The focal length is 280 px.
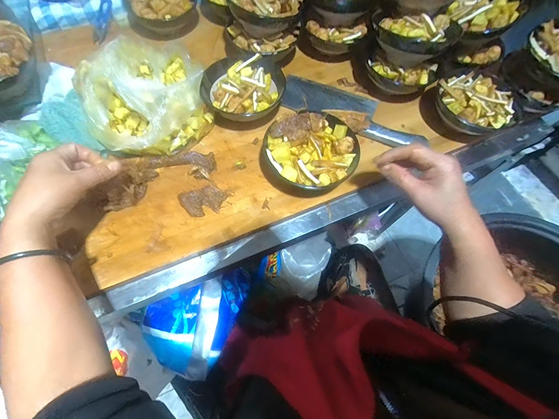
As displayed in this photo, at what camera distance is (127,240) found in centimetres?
36.4

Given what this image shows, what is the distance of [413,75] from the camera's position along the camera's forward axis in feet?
1.581

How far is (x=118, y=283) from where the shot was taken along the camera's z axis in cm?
34.3

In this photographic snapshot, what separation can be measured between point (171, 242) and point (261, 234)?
120mm

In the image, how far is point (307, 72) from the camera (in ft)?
1.822

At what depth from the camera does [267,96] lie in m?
0.419

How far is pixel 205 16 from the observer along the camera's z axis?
633 millimetres

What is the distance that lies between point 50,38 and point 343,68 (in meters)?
0.577

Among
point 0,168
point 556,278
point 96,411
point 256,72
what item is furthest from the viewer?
point 556,278

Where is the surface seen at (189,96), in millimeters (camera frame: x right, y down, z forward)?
(-133, -165, 404)

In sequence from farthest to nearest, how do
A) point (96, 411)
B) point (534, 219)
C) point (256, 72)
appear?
1. point (534, 219)
2. point (256, 72)
3. point (96, 411)

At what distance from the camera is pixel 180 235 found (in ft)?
1.205

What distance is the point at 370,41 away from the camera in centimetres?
46.6

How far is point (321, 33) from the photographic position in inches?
20.34

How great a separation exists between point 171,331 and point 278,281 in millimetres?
312

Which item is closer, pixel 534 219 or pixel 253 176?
pixel 253 176

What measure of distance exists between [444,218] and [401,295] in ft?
3.201

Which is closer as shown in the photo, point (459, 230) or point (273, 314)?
point (459, 230)

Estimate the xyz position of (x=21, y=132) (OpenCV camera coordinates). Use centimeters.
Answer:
(-36.7, -11.0, 39.3)

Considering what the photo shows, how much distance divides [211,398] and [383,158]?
0.513 meters

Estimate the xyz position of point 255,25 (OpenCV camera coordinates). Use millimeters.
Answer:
(-42, -317, 476)

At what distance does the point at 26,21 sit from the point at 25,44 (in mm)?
231

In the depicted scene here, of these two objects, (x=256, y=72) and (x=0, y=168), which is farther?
(x=256, y=72)
